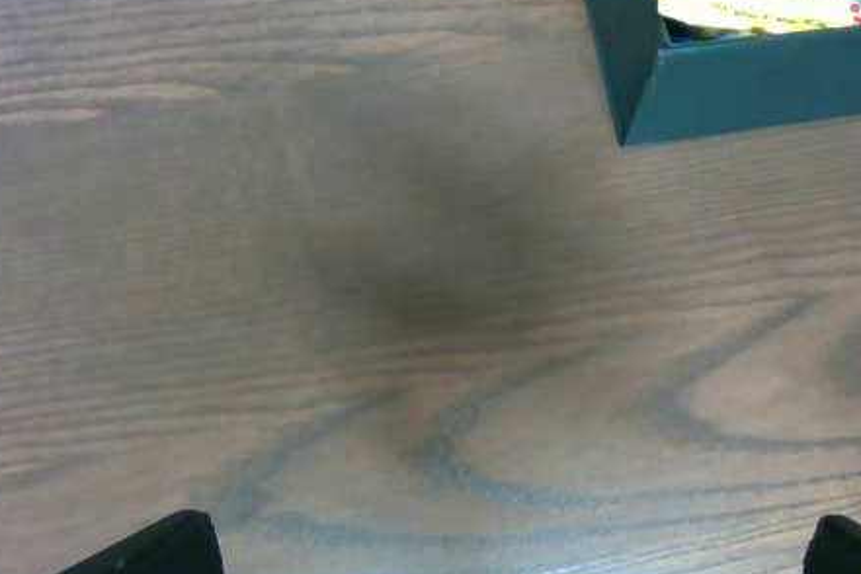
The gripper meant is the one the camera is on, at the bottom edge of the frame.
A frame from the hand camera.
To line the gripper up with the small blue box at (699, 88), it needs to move 3.5 inches to the right.
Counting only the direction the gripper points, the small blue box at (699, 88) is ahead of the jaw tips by 9.4 inches.
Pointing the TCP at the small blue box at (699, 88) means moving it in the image up.
